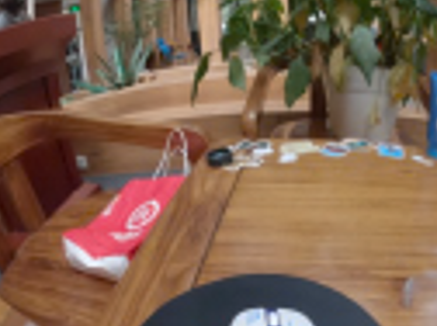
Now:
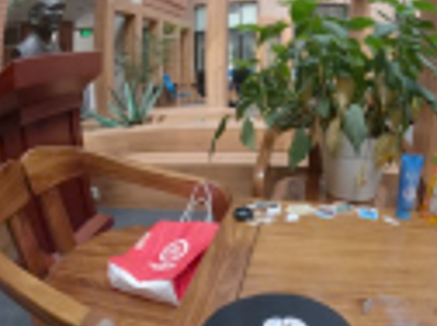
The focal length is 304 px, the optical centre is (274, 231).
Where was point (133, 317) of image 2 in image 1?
[90, 305]
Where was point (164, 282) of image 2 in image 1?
[119, 258]
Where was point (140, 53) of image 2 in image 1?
[130, 20]
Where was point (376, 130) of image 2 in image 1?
[388, 60]
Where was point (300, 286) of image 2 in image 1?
[297, 259]
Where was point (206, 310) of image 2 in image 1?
[143, 307]
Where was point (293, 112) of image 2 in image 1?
[286, 41]
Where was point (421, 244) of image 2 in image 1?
out of view
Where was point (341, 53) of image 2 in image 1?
out of view
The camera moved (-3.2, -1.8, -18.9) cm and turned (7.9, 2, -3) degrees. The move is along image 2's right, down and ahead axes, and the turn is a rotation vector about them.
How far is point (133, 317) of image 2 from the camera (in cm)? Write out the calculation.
Same point in image 1: (90, 305)
Lens distortion: too large to triangulate
Depth: about 60.9 cm
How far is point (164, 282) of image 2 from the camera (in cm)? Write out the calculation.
Same point in image 1: (119, 258)
Lens distortion: too large to triangulate
Depth: about 61.8 cm
